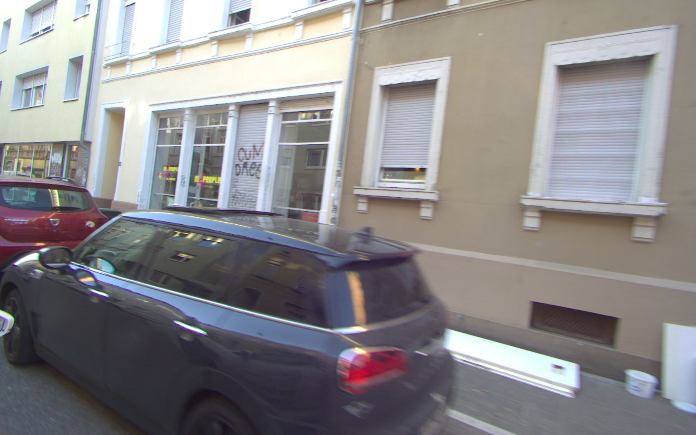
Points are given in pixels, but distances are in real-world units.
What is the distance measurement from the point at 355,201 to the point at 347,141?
1.03m

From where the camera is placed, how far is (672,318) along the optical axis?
3.80 metres

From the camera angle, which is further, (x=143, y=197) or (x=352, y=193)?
(x=143, y=197)

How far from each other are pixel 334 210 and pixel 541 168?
3189 millimetres

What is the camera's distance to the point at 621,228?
164 inches

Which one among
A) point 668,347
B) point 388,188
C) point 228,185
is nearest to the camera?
point 668,347

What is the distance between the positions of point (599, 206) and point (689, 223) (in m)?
0.83

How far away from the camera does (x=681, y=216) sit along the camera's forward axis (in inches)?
154

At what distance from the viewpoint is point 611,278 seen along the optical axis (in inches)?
163

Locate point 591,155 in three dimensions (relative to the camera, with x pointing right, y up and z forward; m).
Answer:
(3.05, 0.87, 4.51)

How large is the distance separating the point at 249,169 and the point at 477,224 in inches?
198

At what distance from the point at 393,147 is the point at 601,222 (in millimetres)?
3116

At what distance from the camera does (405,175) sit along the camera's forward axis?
7.07m

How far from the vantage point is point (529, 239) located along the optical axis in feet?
15.4

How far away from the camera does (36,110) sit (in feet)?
44.2

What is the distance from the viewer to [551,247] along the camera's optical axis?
4528 millimetres

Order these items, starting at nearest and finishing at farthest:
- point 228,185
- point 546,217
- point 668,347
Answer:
point 668,347, point 546,217, point 228,185

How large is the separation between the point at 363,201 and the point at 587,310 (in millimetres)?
3406

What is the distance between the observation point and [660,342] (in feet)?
12.7

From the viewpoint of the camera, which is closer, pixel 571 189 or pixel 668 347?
pixel 668 347

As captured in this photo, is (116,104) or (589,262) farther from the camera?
(116,104)

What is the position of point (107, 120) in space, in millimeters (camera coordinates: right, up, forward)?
(-7586, 3217, 11228)

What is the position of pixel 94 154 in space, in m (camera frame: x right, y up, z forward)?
(-7.99, 2.18, 11.20)
